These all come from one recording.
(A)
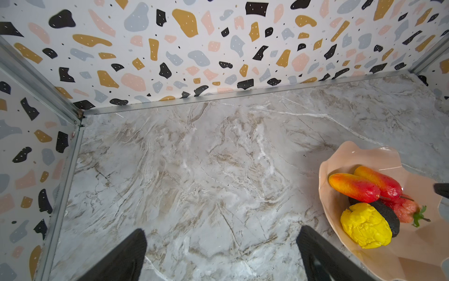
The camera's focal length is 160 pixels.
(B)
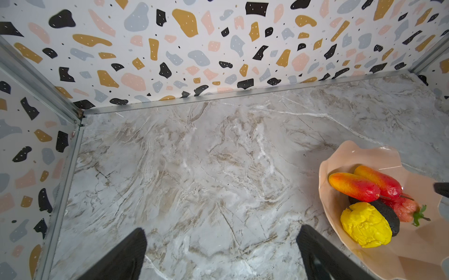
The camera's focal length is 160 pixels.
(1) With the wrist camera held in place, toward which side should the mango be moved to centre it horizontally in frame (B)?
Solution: left
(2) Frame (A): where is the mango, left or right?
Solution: right
